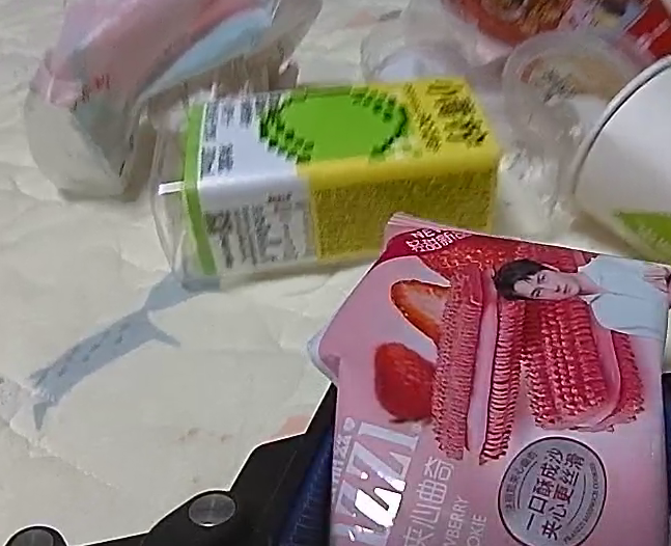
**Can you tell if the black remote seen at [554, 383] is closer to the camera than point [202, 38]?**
Not visible.

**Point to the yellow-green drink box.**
[329, 176]

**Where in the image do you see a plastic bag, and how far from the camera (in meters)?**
[173, 51], 0.226 meters

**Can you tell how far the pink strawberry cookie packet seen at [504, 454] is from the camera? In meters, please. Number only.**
0.101

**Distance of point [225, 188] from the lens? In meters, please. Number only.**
0.194

